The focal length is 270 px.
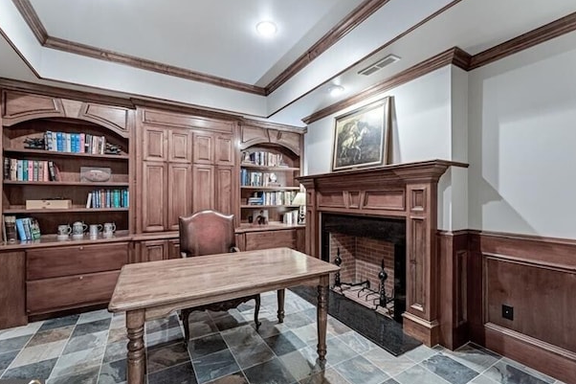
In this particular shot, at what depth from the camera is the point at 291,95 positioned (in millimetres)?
3433

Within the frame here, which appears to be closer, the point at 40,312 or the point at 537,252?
the point at 537,252

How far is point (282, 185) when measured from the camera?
4980 millimetres

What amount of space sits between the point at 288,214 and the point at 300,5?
10.3 feet

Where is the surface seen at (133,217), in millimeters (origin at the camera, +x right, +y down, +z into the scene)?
(-1908, 320, 3403)

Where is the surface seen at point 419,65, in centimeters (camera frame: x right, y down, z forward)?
(120, -115, 249)

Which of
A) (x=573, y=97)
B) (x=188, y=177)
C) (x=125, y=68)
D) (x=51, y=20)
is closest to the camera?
(x=573, y=97)

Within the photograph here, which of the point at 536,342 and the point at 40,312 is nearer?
the point at 536,342

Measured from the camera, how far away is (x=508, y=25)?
77.1 inches

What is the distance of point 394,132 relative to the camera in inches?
111

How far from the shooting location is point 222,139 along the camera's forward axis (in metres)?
4.01

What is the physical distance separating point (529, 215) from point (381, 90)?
1.76 meters

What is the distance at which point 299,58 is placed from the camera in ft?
10.0

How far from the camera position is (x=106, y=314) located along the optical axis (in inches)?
120

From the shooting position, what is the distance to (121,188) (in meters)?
3.64

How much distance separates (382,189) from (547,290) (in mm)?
1460

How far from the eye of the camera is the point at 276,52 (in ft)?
9.59

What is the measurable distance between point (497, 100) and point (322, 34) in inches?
63.8

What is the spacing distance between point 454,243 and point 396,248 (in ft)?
1.82

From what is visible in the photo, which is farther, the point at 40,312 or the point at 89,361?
the point at 40,312

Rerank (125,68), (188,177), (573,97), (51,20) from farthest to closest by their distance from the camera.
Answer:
(188,177) > (125,68) > (51,20) > (573,97)

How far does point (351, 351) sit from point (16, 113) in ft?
13.3

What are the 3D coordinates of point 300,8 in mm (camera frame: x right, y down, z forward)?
(105, -1479, 2220)
